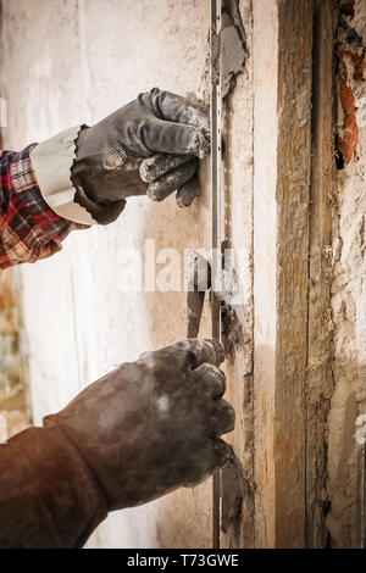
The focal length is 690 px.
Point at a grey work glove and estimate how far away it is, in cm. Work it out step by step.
Location: (151, 422)
Endpoints: (88, 466), (222, 373)
Span in pixels = √((222 - 88)² + (466 - 373)²) = 163 px
Real span ≈ 14.0 cm
Distance from the camera = focal length × real span / span in pixels = 690 × 14.0 / 163 = 59.3 cm
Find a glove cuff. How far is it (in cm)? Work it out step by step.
Location: (60, 174)
Endpoints: (51, 138), (68, 220)
Span in pixels = √((68 - 51)² + (220 - 138)²) = 84 px
Real span ≈ 8.8 cm
Distance from the camera = focal length × real span / span in pixels = 690 × 8.8 / 84 = 72.3 cm
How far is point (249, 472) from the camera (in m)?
0.673
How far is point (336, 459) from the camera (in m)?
0.661
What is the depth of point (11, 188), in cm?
74.9
